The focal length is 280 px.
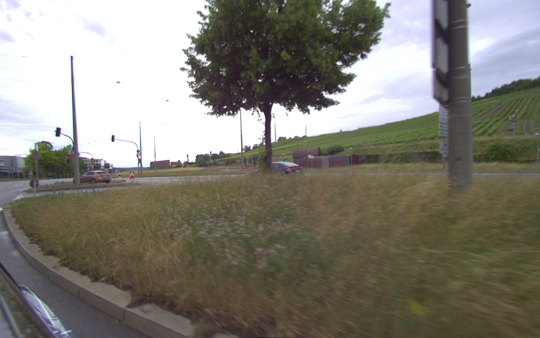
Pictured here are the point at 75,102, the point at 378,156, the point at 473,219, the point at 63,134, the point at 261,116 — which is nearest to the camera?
the point at 473,219

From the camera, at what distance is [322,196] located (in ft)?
19.2

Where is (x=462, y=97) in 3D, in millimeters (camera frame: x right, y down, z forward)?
(3665, -1282, 5229)

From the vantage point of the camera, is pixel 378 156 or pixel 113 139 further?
pixel 378 156

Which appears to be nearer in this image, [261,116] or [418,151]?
[261,116]

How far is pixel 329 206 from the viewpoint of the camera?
5345 millimetres

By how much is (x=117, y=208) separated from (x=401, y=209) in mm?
6717

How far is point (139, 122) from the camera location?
6165cm

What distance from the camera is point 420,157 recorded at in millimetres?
53044

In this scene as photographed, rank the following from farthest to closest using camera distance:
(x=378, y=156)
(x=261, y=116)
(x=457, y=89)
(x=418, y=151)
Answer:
(x=378, y=156) → (x=418, y=151) → (x=261, y=116) → (x=457, y=89)

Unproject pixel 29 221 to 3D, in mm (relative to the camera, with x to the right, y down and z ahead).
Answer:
(-6050, 1316, 7171)

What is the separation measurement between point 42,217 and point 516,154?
180ft

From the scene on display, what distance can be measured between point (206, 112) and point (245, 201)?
479 cm

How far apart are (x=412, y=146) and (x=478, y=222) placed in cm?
6067

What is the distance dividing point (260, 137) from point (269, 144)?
1.36 feet

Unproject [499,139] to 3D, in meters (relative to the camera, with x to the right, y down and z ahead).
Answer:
(38.73, -4.66, 46.57)

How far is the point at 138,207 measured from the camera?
7021mm

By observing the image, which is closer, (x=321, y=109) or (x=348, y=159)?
(x=321, y=109)

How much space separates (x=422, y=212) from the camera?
3831 millimetres

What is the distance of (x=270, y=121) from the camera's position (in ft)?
33.2

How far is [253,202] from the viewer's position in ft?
18.6

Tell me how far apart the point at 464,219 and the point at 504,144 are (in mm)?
50797

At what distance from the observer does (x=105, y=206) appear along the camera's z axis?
718 cm
